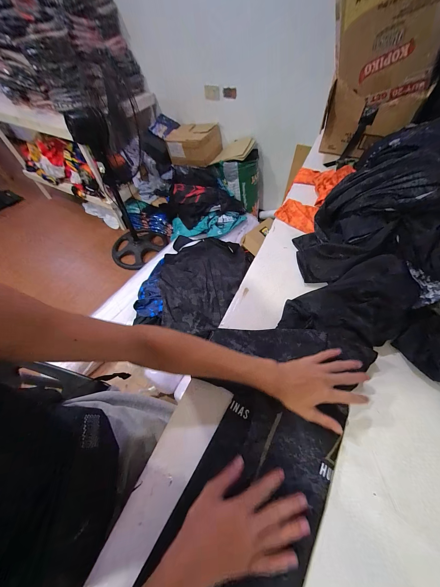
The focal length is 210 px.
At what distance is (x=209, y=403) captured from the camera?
394mm

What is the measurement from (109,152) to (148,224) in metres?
0.685

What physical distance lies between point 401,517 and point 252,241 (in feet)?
4.305

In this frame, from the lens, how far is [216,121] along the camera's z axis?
1790 millimetres

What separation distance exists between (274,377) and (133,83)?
7.701ft

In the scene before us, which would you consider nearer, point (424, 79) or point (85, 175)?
point (424, 79)

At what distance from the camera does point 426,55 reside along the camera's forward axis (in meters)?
0.581

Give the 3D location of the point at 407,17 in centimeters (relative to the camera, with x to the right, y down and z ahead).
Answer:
(49.9, -73.4, 56.0)

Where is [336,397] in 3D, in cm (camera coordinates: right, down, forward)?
(19.5, 17.5, 35.2)

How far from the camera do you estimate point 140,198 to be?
185.6 centimetres

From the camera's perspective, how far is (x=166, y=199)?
1768mm

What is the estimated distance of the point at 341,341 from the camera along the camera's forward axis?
16.20 inches

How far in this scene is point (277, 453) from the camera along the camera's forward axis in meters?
0.349

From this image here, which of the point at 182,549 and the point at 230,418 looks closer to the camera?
the point at 182,549

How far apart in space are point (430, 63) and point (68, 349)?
3.591ft

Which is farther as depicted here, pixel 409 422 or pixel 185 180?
pixel 185 180

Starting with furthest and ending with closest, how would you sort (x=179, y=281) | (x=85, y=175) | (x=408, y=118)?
(x=85, y=175), (x=179, y=281), (x=408, y=118)

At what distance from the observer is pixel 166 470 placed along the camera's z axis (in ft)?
1.129

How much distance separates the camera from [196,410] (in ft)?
1.275

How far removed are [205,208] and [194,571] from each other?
1.680 meters

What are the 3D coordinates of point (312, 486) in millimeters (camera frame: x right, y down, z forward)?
(140, 294, 320)

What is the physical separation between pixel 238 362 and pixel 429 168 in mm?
548

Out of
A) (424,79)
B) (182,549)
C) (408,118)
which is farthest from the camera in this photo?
(408,118)
